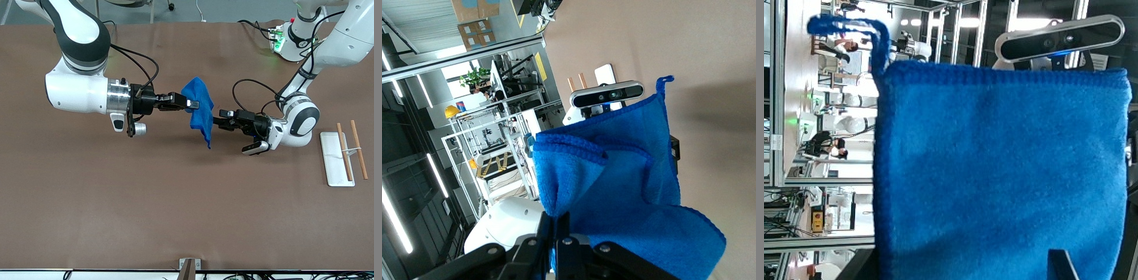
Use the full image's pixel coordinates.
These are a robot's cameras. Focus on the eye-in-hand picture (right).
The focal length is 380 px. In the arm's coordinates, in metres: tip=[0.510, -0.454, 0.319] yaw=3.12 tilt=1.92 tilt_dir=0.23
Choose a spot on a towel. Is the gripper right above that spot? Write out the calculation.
Towel: at (1003, 191)
Spot straight below the gripper: (962, 279)
Error right in the image ≈ 0.011 m
Error up in the image ≈ -0.037 m (measured in the arm's xy plane; from this camera angle, the point appears above the landing spot)
Image right, in the arm's axes = (cos(yaw), sin(yaw)) = (cos(3.12), sin(3.12)) = (-1.000, 0.022)
Image up, in the arm's axes = (-sin(yaw), cos(yaw)) = (-0.022, -1.000)
Move = error right * image right + error up * image up = 0.011 * (-1.000, 0.022) + (-0.037) * (-0.022, -1.000) = (-0.010, 0.037) m
Target = tip + move = (0.510, -0.454) + (-0.010, 0.037) = (0.500, -0.417) m
Length of the move = sqrt((-0.010)^2 + 0.037^2) = 0.038 m
Lined up (within 0.02 m)? 0.038 >= 0.02, so no
